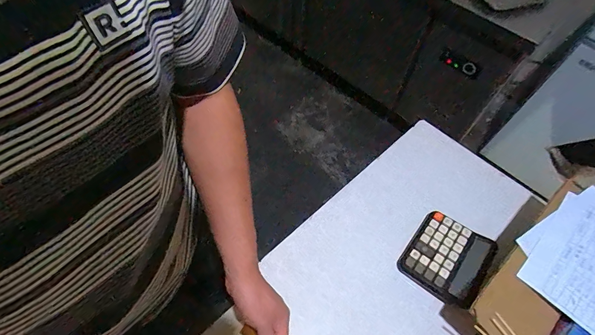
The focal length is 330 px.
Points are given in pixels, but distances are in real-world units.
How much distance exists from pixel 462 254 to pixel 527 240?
0.10 meters

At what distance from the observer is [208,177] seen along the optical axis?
428 mm

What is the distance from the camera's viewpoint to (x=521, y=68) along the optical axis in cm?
163.8

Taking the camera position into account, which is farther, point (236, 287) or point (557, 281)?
point (557, 281)

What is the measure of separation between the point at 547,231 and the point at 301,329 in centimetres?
43.1

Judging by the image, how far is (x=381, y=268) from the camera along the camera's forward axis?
0.62 metres

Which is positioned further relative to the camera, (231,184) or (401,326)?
(401,326)

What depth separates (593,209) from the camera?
0.55 m

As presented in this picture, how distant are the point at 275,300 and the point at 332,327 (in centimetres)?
16.1

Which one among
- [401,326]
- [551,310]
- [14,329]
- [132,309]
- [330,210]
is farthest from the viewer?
[330,210]

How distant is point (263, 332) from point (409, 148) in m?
0.51

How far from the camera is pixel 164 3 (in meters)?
0.27

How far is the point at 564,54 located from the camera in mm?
1280

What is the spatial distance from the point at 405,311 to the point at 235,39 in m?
0.52

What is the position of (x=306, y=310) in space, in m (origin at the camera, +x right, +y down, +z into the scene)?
(0.016, 0.248, 0.570)

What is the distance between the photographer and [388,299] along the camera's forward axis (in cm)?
58.5

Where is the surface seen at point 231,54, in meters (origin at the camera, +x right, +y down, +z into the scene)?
(-0.084, -0.144, 0.418)

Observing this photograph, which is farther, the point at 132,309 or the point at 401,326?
the point at 401,326

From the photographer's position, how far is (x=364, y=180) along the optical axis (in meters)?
0.72

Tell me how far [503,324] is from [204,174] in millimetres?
468

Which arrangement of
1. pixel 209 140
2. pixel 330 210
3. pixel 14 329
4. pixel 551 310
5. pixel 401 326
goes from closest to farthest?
pixel 14 329
pixel 209 140
pixel 551 310
pixel 401 326
pixel 330 210

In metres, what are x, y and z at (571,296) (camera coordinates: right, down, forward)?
(0.403, 0.189, 0.484)

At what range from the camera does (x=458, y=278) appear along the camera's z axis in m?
0.57
